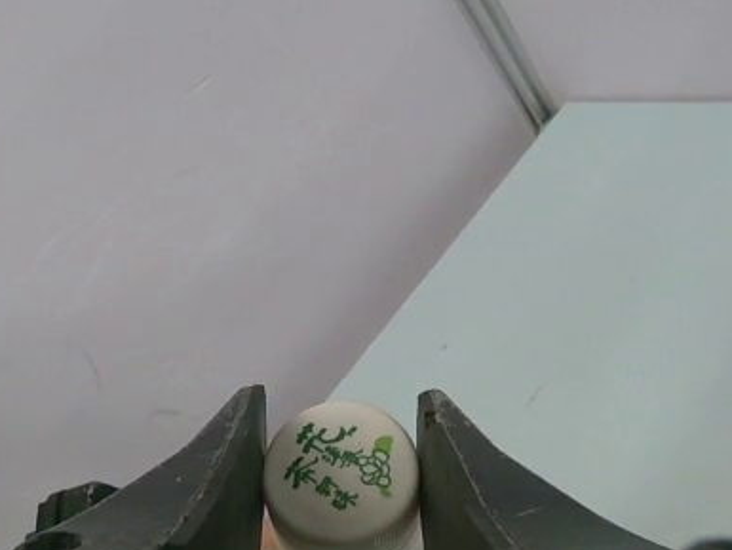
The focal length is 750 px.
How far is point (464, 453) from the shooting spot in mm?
106

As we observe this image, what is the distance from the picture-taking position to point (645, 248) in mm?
718

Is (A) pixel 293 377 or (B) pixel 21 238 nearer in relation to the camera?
(B) pixel 21 238

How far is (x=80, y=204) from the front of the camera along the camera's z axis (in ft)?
2.37

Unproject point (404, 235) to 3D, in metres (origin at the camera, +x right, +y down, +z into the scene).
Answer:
(0.047, -0.049, 0.945)

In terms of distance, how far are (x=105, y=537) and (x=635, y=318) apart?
64.9cm

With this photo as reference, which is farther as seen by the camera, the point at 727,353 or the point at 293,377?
the point at 293,377

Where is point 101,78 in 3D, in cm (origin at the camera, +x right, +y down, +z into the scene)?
(-25.2, -18.6, 71.2)

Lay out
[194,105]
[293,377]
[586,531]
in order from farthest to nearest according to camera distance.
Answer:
[293,377] → [194,105] → [586,531]

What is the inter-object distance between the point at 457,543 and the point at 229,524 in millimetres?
26

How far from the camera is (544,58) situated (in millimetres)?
945

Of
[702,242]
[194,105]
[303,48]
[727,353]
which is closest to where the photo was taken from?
[727,353]

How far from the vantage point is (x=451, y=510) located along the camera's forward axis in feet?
0.28

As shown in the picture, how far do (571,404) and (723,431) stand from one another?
13.1cm

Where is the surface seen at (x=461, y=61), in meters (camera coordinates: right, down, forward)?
(0.118, -0.263, 0.944)

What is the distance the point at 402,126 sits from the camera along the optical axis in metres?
0.91

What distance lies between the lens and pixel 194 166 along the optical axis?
2.554 ft

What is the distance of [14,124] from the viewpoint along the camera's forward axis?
0.68m

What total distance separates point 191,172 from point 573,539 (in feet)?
2.44

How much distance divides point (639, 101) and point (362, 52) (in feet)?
1.07

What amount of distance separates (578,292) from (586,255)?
0.05 meters

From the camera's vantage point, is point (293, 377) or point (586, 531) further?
point (293, 377)

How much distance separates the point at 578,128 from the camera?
91.4 cm
